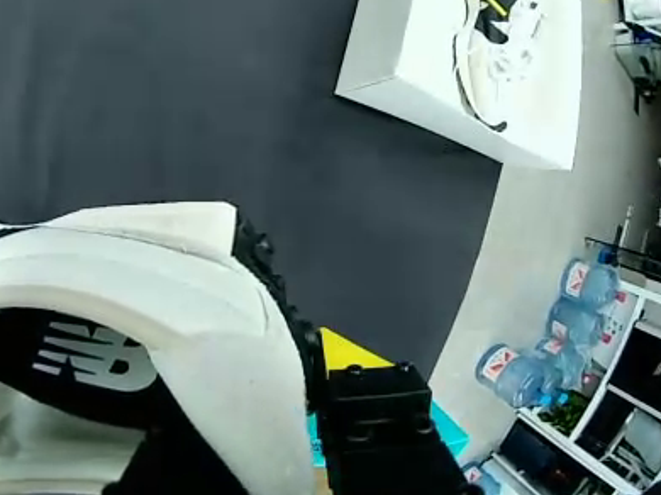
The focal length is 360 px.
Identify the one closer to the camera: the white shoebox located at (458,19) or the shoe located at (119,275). the shoe
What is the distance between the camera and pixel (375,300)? about 49.7 centimetres
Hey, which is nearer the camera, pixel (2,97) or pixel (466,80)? pixel (2,97)
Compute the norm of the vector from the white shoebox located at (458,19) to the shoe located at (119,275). about 54.7 centimetres
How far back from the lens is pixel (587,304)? about 187.9 centimetres
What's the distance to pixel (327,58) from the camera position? about 37.7 centimetres
